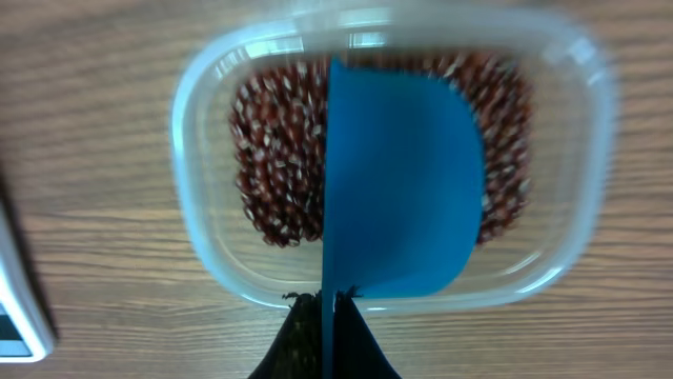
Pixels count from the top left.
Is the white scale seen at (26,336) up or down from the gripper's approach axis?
down
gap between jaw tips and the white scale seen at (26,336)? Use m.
0.250
